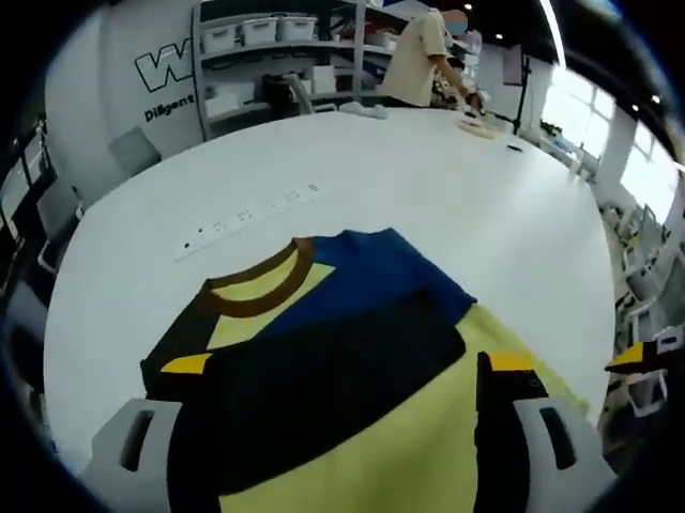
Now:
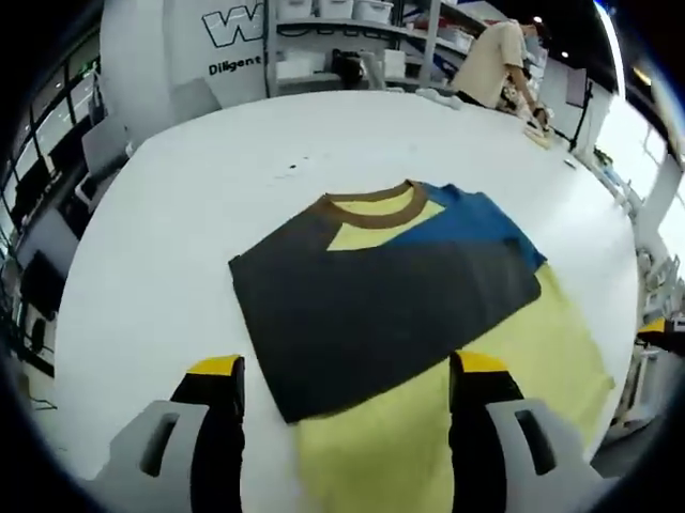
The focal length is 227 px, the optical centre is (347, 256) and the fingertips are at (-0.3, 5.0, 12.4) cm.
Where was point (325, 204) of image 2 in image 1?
[206, 293]
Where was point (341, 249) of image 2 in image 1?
[218, 347]
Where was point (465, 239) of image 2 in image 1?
[354, 309]
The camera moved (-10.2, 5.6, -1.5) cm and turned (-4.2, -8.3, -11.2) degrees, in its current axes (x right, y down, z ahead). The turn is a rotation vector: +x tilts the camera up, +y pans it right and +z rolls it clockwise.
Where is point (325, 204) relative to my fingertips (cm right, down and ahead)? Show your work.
In image 1: (206, 293)
Lens distortion: too large to triangulate
Depth by eye ≈ 25.1 cm
Right of the camera ≈ -2.4 cm
Down from the camera ≈ -5.9 cm
Offset = (right, down, depth) - fingertips = (-2.4, -5.9, 25.1) - (-0.3, 5.0, 12.4) = (-2.1, -10.9, 12.7) cm
If I closed now, would that point be between the fingertips? no
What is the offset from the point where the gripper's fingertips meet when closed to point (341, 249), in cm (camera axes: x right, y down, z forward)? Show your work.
In image 1: (218, 347)
Lens distortion: too large to triangulate
Depth by eye ≈ 21.3 cm
Right of the camera = (x - centre x) * depth / focal length = (341 - 347) * 21.3 / 227 = -0.6 cm
Down from the camera = (y - centre y) * depth / focal length = (249 - 256) * 21.3 / 227 = -0.7 cm
Offset = (right, down, depth) - fingertips = (-0.6, -0.7, 21.3) - (-0.3, 5.0, 12.4) = (-0.3, -5.7, 8.9) cm
If I closed now, would that point be between the fingertips? no
